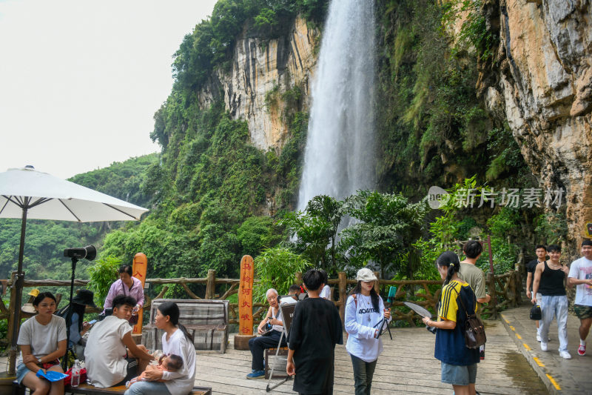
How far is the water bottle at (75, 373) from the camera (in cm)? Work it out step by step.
Endpoints: (76, 359), (75, 387)
True size: about 21.2 cm
Size in pixels = sqrt((76 - 75)^2 + (387 - 359)^2) = 28 px
Focal length: about 390 px
Depth = focal length * true size / size in pixels = 390 * 21.2 / 28 = 295.3 cm
